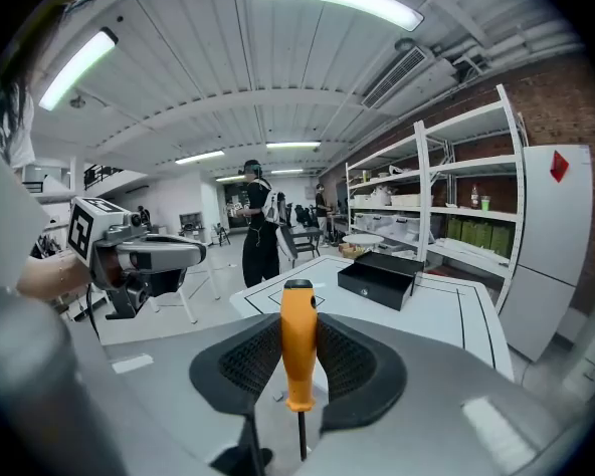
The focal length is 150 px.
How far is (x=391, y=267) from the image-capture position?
500 millimetres

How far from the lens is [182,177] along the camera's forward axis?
449.3cm

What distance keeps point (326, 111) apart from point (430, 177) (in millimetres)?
2352

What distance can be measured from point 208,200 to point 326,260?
5.802 metres

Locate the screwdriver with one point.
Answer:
[300,343]

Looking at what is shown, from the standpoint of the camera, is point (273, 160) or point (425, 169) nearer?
point (425, 169)

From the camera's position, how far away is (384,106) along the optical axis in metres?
1.757

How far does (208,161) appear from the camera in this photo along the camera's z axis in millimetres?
4191

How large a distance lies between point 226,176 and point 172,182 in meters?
2.061

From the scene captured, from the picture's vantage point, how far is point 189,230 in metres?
4.702

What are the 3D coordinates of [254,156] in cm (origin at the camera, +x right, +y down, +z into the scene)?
(-139.3, -267.4, 450.3)

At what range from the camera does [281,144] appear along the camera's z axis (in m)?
3.123

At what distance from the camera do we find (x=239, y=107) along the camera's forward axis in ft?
6.825

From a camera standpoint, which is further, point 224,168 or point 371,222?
point 224,168

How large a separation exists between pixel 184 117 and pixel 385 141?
148.75 inches

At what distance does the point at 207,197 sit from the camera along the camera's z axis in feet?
16.755

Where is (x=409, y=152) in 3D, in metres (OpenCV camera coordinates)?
(1.763, -1.353, 1.880)

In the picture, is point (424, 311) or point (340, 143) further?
point (340, 143)
